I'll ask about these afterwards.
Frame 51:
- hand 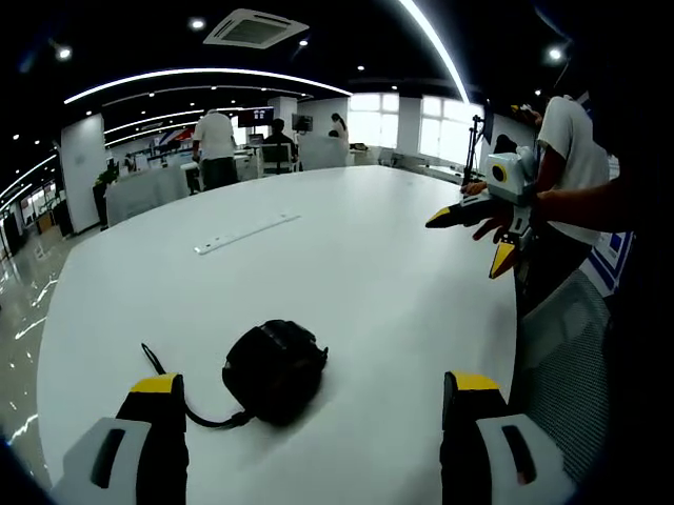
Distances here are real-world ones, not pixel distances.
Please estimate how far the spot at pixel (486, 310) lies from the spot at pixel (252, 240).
My estimate is 48.3 centimeters.
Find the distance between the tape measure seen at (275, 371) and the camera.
Approximately 14.2 centimeters.
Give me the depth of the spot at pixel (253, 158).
313.3 centimeters or so.
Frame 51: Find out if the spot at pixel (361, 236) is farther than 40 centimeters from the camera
yes
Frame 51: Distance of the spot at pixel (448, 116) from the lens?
Maybe 386.8 centimeters.
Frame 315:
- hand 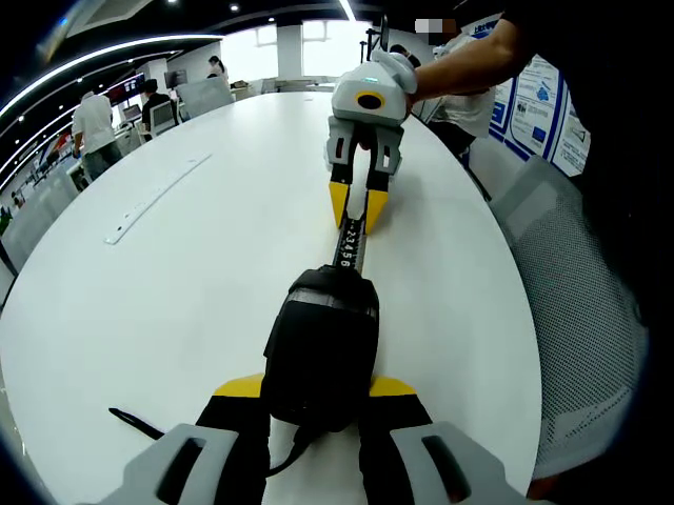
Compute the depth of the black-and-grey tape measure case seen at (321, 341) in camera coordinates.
Its depth is about 7.9 centimeters.
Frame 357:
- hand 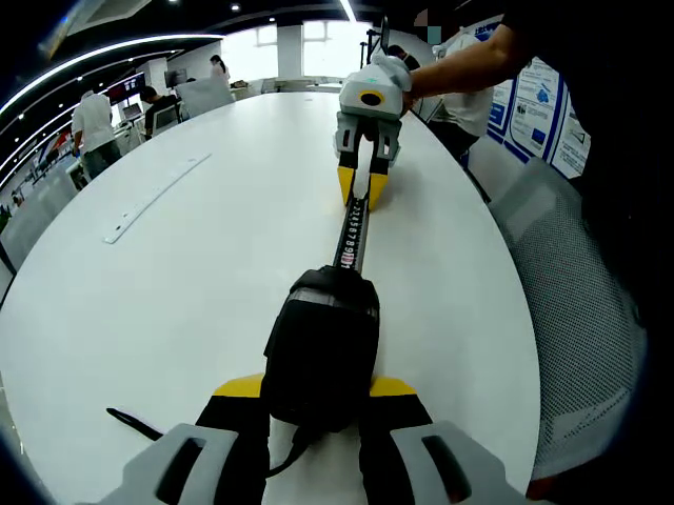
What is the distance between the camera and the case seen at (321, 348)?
Roughly 8.0 centimeters.
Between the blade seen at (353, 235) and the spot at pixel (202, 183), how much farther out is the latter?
My estimate is 8.7 centimeters.
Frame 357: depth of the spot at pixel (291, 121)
About 58.5 centimeters from the camera.
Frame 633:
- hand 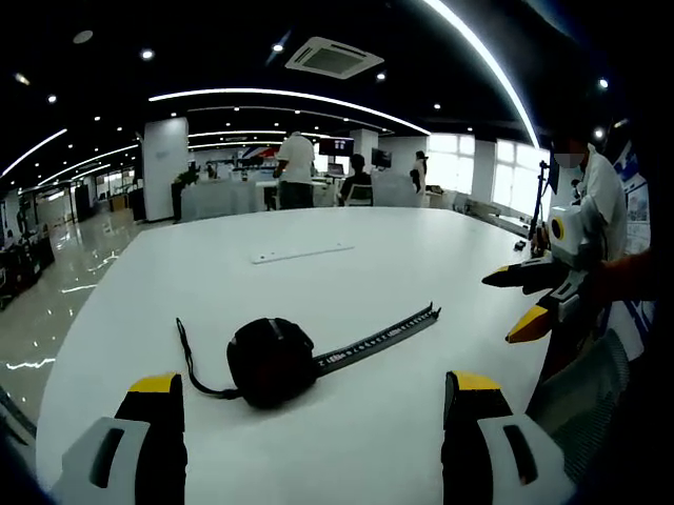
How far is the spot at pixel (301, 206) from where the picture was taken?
Estimated at 306.7 centimeters.
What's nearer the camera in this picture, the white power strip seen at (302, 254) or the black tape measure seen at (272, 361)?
The nearer one is the black tape measure.
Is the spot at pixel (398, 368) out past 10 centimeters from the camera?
yes
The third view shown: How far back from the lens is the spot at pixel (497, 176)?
Approximately 150.9 centimeters.
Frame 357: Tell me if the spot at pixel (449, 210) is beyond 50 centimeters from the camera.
no
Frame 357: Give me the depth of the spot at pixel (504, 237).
The spot at pixel (504, 237) sits about 29.1 centimeters away.
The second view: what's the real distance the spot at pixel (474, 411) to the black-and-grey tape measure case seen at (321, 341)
Close to 15.6 centimeters.
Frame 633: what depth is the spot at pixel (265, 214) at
102.9 centimeters or so.
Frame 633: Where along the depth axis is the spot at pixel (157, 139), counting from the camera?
Estimated at 362.7 centimeters.
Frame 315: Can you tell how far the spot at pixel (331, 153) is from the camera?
Roughly 22.0 centimeters from the viewpoint.
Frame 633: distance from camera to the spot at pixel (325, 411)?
Roughly 19.5 centimeters from the viewpoint.
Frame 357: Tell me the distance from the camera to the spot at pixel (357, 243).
Approximately 22.2 centimeters.
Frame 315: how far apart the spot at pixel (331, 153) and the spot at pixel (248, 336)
About 19.9 centimeters.
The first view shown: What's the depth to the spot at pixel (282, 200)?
Roughly 73.6 centimeters.
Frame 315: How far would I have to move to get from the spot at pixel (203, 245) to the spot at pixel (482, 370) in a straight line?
That's roughly 30.8 centimeters.
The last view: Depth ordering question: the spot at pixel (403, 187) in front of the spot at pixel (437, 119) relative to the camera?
yes
